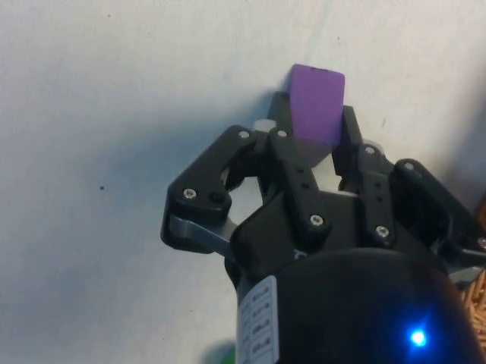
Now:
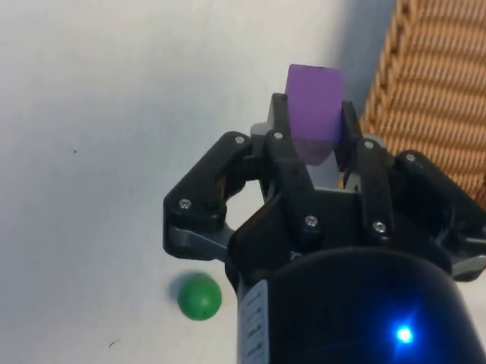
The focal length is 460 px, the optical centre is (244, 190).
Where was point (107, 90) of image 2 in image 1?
[163, 104]
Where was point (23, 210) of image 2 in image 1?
[22, 253]
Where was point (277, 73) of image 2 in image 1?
[409, 101]
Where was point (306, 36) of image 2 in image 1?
[464, 52]
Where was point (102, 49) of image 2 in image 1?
[164, 44]
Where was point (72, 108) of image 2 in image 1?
[108, 125]
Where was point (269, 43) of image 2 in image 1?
[409, 57]
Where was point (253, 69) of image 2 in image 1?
[377, 92]
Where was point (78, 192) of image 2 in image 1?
[102, 236]
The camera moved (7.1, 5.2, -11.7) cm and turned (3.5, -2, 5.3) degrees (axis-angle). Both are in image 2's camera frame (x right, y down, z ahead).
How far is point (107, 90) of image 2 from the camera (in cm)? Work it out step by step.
Match in image 1: (163, 104)
Lens distortion: small
Without the rotation = (163, 104) rotated by (-3.5, 2, -5.3) degrees = (174, 140)
Disparity in x = 174 - 107 = 67 px
Pixels from centre = 174 - 244 = -70 px
Depth = (focal length × move right - pixels from centre × move ahead) / disparity = (460 × 7.1 - (-70) × (-11.7)) / 67 = (3266 - 819) / 67 = 2447 / 67 = 36.5 cm
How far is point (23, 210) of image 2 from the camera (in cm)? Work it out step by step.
Match in image 1: (22, 253)
Lens distortion: small
Without the rotation = (22, 253) rotated by (-3.5, 2, -5.3) degrees = (47, 300)
Disparity in y = 300 - 210 = 90 px
Pixels from centre = 300 - 190 = 110 px
Depth = (focal length × move down - pixels from centre × move ahead) / disparity = (460 × 5.2 - 110 × (-11.7)) / 90 = (2392 - (-1287)) / 90 = 3679 / 90 = 40.9 cm
